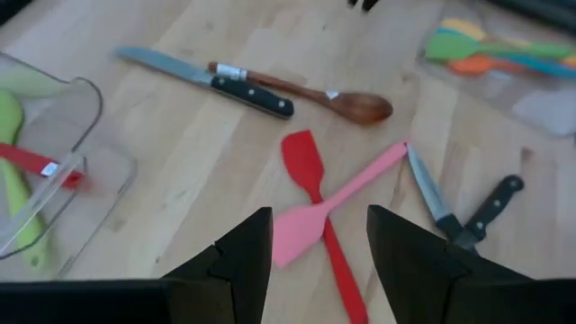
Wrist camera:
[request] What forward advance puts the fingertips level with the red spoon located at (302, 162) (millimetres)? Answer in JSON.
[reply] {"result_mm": 197}
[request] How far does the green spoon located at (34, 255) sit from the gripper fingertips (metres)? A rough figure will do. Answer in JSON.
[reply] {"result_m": 0.28}
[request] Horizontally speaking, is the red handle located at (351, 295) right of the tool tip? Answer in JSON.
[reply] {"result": true}
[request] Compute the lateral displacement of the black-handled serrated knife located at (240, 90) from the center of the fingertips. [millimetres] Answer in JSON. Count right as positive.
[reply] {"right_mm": -66}
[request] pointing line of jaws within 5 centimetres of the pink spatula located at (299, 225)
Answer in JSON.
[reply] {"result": false}
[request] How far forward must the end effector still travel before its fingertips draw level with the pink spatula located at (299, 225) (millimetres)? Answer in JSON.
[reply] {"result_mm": 143}
